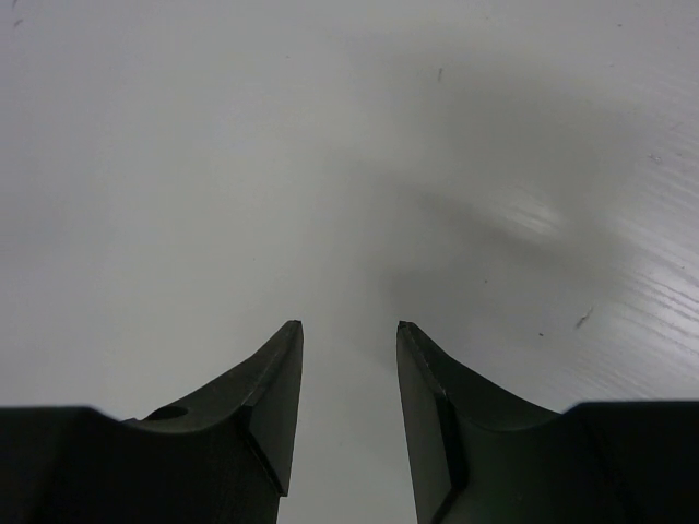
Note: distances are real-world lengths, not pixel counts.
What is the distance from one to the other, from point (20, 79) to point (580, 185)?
16.96 inches

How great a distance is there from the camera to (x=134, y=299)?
0.322m

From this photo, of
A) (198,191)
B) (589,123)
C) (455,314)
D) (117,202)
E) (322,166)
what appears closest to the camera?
(589,123)

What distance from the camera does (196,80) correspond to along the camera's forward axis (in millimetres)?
273

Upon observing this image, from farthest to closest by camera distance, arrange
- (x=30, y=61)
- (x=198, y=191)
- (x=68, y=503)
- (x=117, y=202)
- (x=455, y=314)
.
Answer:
(x=30, y=61) → (x=117, y=202) → (x=198, y=191) → (x=455, y=314) → (x=68, y=503)

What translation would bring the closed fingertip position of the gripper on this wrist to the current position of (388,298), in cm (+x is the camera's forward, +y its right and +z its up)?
(8.3, 1.9, 0.5)

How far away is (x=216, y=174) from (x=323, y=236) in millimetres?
87

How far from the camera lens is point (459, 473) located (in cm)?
6.2

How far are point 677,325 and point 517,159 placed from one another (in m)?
0.097

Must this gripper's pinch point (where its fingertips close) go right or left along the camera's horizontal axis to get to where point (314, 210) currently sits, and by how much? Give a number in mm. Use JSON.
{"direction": "left", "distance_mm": 22}

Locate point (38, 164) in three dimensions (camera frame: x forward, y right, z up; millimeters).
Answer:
(356, -268, 87)

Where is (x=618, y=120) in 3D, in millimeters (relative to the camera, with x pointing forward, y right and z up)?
(178, 109, 61)

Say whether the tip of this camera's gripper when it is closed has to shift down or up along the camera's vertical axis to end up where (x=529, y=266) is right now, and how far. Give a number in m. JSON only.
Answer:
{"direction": "up", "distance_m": 0.022}

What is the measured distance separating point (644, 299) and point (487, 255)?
6.8 centimetres

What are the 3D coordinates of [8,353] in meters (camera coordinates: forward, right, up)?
(0.413, -0.340, -0.084)

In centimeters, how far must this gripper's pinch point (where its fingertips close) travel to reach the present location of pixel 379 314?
8.8

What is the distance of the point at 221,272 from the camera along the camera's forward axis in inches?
11.06

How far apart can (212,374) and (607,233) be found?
0.252 m

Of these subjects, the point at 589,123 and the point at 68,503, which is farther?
the point at 589,123

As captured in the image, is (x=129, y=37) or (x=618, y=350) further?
(x=129, y=37)

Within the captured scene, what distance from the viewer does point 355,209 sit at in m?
0.234

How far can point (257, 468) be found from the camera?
7.4 cm

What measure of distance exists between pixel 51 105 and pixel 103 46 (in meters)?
0.075

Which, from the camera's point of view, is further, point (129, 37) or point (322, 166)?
point (129, 37)

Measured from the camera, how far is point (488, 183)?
20.3 cm

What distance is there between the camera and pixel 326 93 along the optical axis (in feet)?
0.768

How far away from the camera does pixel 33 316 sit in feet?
1.266
